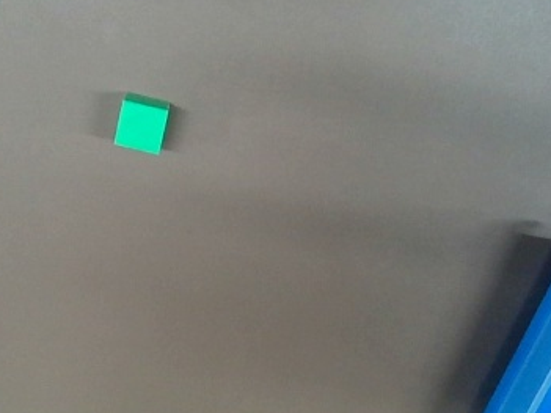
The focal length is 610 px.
(1) Hey, how wide's the small bright green cube?
A) 1.7 cm B) 3.6 cm
Solution: B
(2) Checking: how far is the small bright green cube from my camera right now?
A) 96.8 cm B) 45.4 cm
Solution: B
